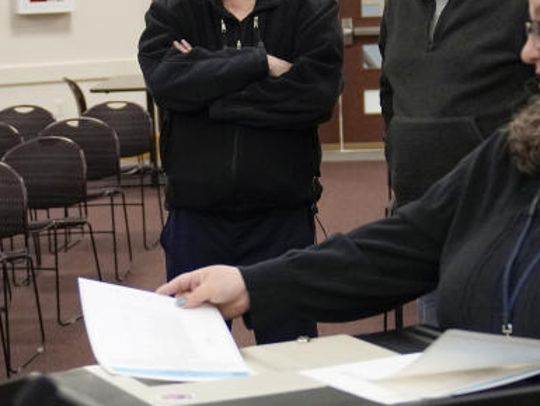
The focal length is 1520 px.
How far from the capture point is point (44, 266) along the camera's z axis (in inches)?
368

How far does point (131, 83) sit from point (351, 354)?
1103 cm

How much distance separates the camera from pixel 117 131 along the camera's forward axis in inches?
416

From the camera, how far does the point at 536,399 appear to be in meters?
1.71

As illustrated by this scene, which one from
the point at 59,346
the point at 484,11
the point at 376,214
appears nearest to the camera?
the point at 484,11

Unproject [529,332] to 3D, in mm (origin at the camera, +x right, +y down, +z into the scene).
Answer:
(337, 168, 1982)

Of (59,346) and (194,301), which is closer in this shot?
(194,301)

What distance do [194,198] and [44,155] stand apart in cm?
447

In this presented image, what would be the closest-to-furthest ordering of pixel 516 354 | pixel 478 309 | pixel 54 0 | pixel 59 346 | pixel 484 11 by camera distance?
pixel 516 354, pixel 478 309, pixel 484 11, pixel 59 346, pixel 54 0

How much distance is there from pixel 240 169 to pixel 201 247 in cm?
23

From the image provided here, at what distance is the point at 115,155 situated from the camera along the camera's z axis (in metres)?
9.37

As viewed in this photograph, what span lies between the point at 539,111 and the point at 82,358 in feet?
15.9

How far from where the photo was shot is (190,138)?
396 centimetres

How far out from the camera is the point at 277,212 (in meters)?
3.94

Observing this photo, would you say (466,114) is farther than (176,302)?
Yes

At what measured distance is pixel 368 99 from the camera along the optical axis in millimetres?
15057

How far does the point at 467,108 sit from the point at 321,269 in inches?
65.7

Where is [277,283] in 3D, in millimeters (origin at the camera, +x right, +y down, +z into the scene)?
(10, 117, 2231)

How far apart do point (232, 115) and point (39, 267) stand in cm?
491

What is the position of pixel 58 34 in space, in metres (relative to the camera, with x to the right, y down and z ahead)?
(-2.02, -1.60, 14.54)

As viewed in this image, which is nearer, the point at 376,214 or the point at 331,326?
the point at 331,326

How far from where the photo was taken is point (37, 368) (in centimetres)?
656

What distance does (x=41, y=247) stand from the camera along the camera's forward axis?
32.3 ft
